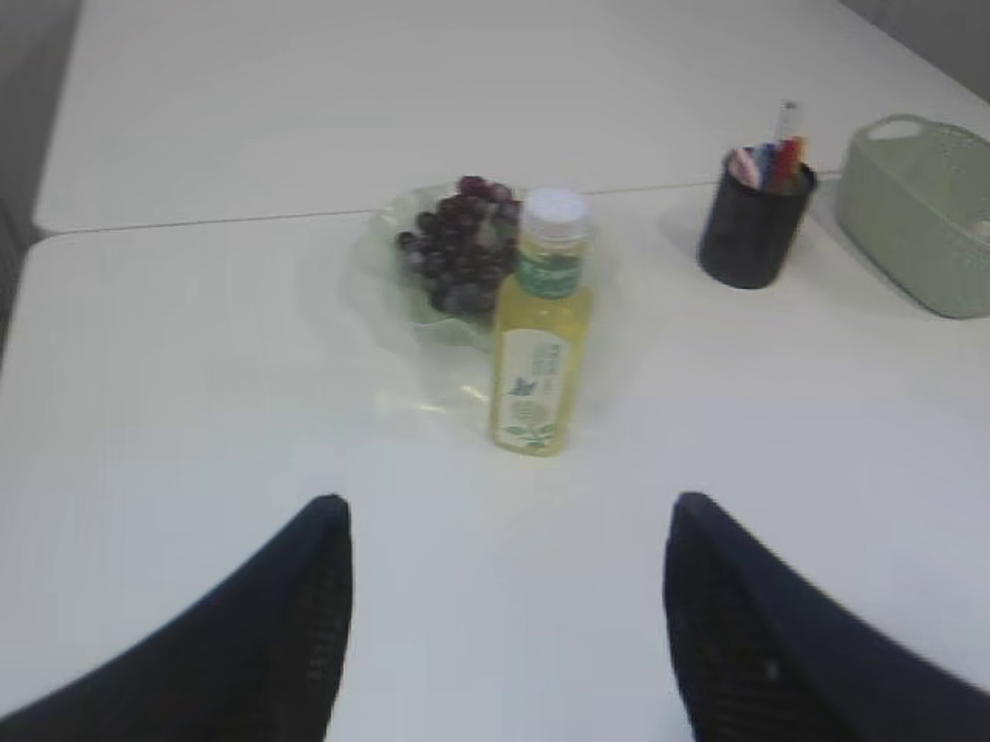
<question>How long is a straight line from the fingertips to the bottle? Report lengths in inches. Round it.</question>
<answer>approx. 14 inches</answer>
